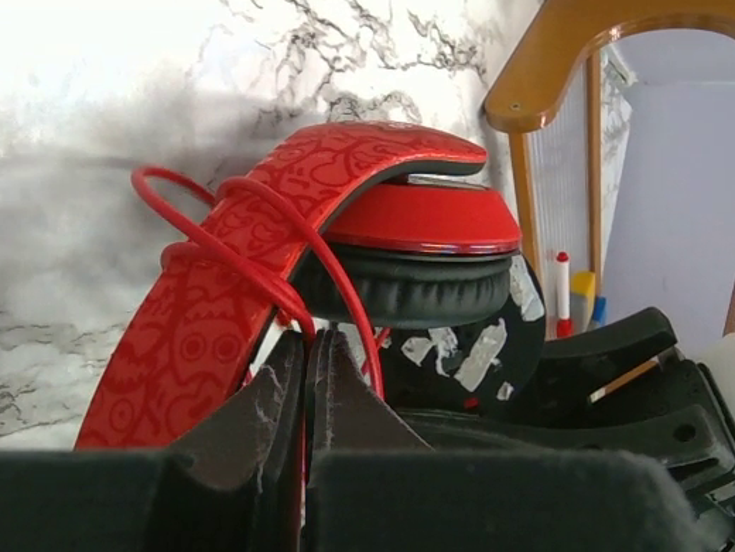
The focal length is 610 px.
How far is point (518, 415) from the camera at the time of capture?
0.287 m

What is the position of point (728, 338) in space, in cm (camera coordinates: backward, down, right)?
(-26.5, 2.7, 15.4)

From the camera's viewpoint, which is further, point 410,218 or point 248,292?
point 410,218

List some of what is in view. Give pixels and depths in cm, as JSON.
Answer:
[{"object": "patterned headband", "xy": [207, 330], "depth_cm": 11.6}]

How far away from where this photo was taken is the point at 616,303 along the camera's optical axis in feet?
2.872

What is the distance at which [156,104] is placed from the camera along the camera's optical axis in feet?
0.550

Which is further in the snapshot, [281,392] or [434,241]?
[434,241]

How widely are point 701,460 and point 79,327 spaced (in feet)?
0.684

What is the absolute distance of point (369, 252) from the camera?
161 mm

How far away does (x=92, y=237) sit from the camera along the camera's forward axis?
15.8 cm

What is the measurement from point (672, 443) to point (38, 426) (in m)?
0.207

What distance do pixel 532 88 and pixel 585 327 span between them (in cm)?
29.0

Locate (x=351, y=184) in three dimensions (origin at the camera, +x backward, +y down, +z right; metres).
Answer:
(-0.147, -0.022, -0.004)

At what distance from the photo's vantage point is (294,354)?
0.124m

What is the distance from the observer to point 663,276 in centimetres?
84.1

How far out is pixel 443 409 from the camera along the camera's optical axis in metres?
0.278

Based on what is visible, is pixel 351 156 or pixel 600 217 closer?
pixel 351 156

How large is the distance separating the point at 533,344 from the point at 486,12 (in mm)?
201
